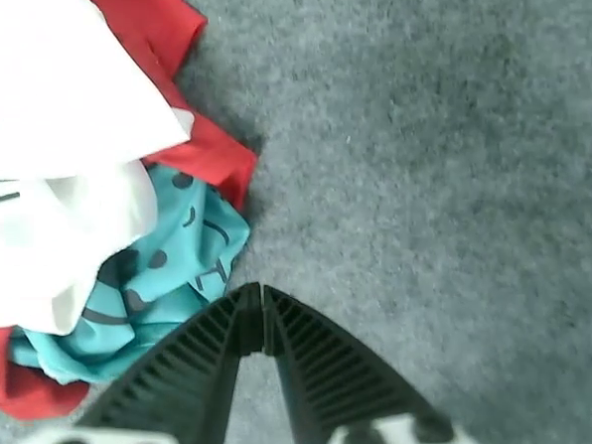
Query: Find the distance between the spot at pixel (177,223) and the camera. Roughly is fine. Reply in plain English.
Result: Maybe 20 cm.
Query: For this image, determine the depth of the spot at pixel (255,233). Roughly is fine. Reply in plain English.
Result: It's roughly 25 cm from the lens.
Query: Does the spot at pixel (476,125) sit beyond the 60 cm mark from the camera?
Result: Nope
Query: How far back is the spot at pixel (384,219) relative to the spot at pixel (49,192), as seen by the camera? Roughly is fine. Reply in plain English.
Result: Around 6 cm deeper.
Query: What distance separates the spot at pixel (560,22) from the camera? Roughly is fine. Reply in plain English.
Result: Looks like 22 cm.
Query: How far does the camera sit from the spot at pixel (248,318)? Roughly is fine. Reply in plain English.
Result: Depth: 12 cm.
